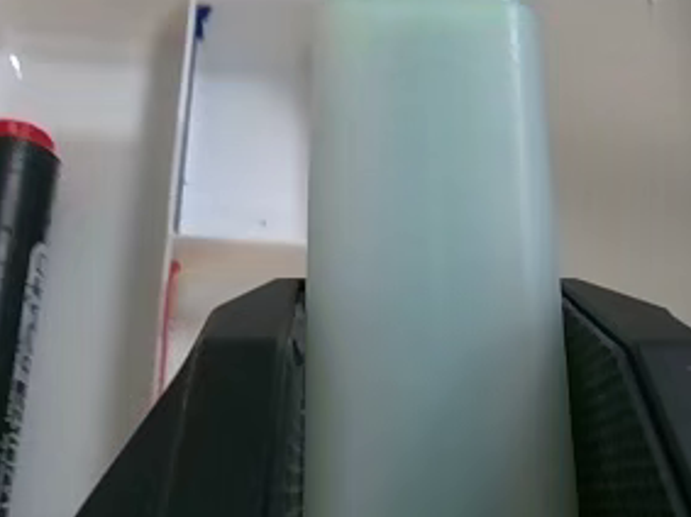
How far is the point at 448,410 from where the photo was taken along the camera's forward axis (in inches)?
3.23

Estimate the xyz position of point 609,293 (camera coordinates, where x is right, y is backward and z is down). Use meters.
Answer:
(0.025, -0.091, 0.003)

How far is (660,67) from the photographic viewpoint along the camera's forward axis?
0.212 meters

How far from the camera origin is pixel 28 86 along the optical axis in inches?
7.43

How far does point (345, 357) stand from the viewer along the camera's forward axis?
85mm

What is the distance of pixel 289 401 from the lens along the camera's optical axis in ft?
0.251

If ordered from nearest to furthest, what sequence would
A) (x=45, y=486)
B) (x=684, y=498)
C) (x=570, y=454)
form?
(x=684, y=498) < (x=570, y=454) < (x=45, y=486)

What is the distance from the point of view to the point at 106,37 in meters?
0.195

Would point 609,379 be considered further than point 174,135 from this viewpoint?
No

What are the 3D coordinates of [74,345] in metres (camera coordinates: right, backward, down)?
(-0.047, -0.168, 0.015)

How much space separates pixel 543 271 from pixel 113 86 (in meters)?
0.126

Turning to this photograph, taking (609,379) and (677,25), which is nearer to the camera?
(609,379)

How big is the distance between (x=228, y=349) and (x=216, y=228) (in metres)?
0.103

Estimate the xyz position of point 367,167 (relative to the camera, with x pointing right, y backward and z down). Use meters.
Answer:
(0.002, -0.092, -0.009)

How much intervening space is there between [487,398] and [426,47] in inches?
1.44

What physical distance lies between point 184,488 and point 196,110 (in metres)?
0.135

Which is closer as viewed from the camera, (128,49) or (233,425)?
(233,425)

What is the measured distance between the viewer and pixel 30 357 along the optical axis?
16.4 cm

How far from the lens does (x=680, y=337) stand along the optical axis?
0.077 meters

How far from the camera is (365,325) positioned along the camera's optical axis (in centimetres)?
8.6

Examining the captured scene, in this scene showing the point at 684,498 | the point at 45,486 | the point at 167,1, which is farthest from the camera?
the point at 167,1

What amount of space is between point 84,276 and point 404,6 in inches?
3.78
